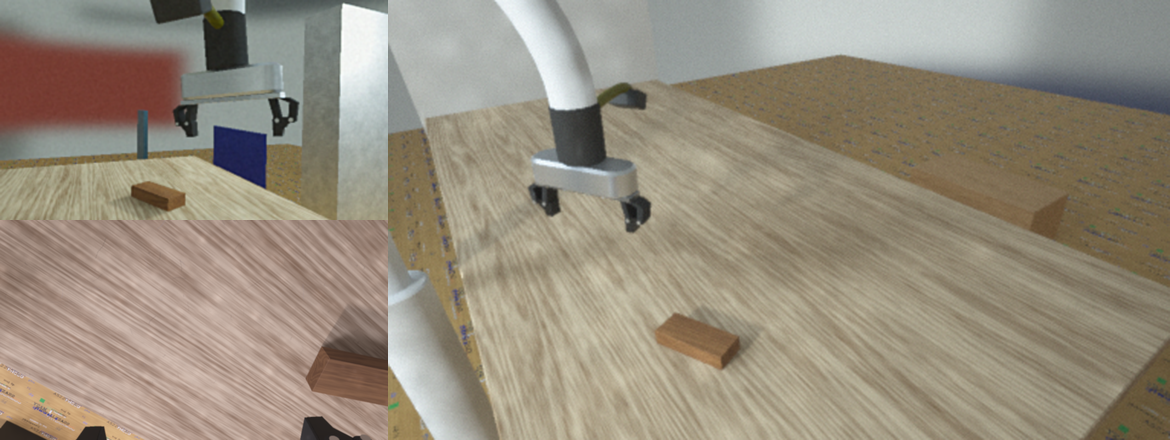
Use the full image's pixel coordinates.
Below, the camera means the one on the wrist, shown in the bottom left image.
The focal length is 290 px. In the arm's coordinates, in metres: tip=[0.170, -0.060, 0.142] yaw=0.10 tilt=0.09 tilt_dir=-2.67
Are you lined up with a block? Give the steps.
Block: pixel (349, 376)
Spot straight below the gripper: (205, 324)
Error right in the picture ≈ 0.134 m
Error up in the picture ≈ -0.044 m
Picture right, in the arm's axes = (cos(yaw), sin(yaw)) = (cos(0.10), sin(0.10)) = (0.995, 0.100)
Picture up, in the arm's axes = (-sin(yaw), cos(yaw)) = (-0.100, 0.995)
Move = error right · picture right + error up · picture up = 0.134 · (0.995, 0.100) + (-0.044) · (-0.100, 0.995) = (0.138, -0.030) m
Goal = tip + move = (0.170, -0.060) + (0.138, -0.030) = (0.308, -0.090) m
Length of the move = √(0.138² + (-0.030)²) = 0.141 m
Lined up (within 0.02 m)? 0.141 ≥ 0.02, so no
